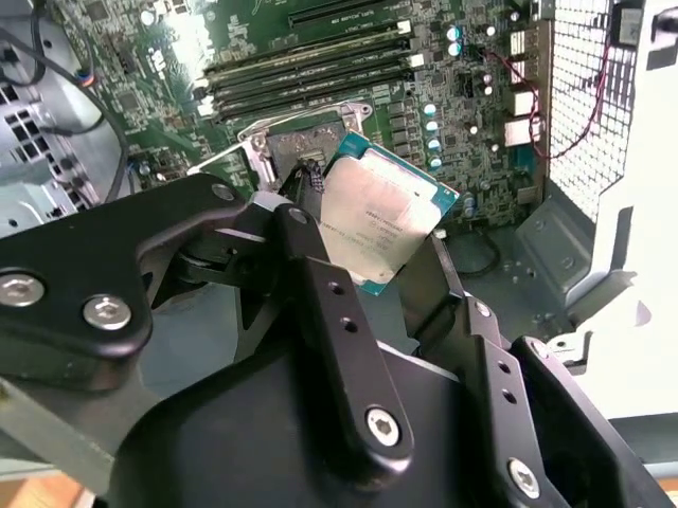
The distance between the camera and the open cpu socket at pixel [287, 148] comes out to 31.9 cm.
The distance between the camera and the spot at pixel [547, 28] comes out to 24.3 cm.
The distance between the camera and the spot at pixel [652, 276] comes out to 21.3 cm.
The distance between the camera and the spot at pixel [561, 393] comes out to 10.1 cm.
